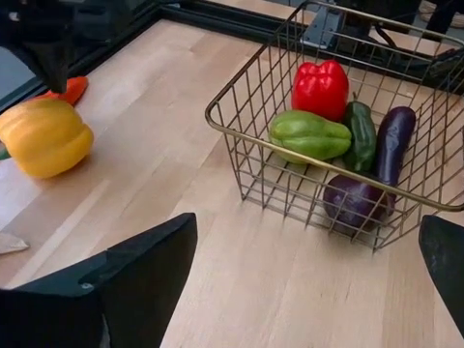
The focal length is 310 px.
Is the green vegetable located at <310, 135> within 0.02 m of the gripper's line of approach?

No.

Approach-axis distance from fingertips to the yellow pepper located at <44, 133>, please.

Roughly 0.205 m.

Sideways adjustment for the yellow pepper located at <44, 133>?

0.242 m to the left.

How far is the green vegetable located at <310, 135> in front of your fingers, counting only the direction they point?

Roughly 0.250 m.

